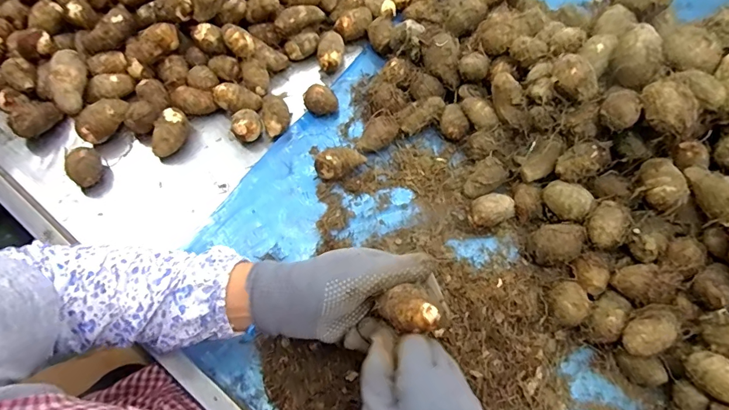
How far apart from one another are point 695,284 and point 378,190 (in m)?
0.319

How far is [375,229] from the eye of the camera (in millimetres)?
473

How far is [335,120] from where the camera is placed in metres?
0.545

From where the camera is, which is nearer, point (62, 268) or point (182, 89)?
point (62, 268)

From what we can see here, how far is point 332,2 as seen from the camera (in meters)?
0.584

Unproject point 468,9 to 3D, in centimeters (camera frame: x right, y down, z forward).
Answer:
(13.0, -24.4, 53.0)

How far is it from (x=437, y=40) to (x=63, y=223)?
479mm

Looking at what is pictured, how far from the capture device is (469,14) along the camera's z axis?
1.745 feet

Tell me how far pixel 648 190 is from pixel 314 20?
44.6 cm

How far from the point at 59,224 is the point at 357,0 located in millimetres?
471

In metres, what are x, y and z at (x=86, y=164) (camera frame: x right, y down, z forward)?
(-0.311, -0.045, 0.475)

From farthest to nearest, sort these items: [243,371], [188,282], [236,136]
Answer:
[236,136] > [243,371] > [188,282]

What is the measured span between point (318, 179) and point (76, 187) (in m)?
0.281

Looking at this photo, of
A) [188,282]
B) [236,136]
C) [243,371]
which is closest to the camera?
[188,282]

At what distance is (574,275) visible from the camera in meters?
0.425

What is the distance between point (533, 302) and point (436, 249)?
11.1 centimetres

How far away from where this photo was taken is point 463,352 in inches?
15.35

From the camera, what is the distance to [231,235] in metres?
0.462

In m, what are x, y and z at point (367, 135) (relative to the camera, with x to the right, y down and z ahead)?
(0.003, -0.082, 0.498)

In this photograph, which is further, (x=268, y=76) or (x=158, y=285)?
(x=268, y=76)

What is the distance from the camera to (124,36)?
53.9 cm

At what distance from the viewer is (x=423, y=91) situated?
523 millimetres

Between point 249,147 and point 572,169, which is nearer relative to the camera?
point 572,169
